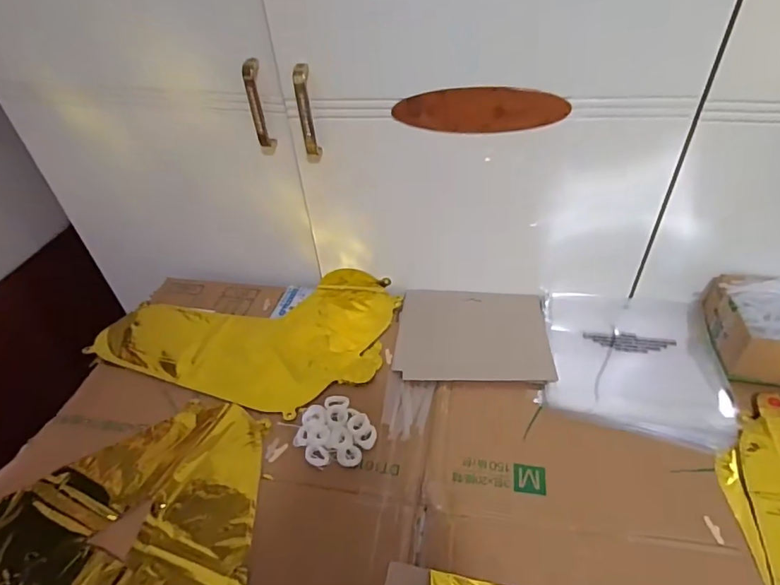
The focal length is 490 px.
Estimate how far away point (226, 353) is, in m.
0.696
